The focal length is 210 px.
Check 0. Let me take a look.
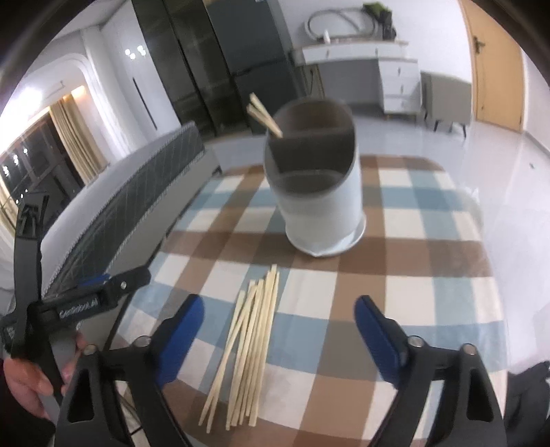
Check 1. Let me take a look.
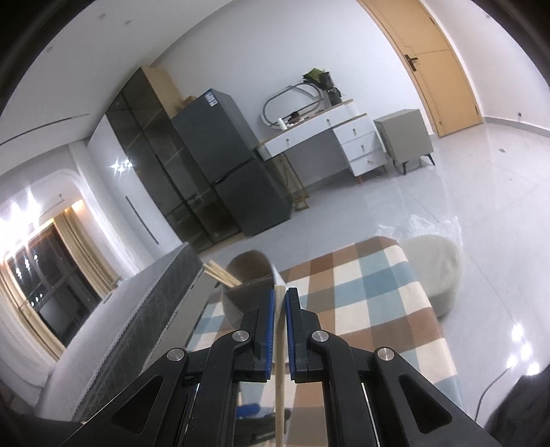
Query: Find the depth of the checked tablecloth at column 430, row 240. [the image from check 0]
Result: The camera is 24 cm from the checked tablecloth at column 430, row 240.
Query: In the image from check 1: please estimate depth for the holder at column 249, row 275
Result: Roughly 36 cm from the viewpoint.
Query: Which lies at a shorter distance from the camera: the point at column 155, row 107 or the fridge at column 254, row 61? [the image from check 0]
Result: The fridge at column 254, row 61 is closer to the camera.
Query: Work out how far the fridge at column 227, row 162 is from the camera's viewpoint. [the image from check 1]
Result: It's about 172 cm away.
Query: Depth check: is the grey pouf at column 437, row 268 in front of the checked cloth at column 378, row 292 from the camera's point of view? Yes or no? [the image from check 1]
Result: No
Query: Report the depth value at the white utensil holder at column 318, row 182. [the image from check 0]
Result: That's 22 cm.
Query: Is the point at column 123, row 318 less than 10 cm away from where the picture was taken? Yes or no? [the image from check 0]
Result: No
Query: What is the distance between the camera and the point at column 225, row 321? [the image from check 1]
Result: Roughly 53 cm.
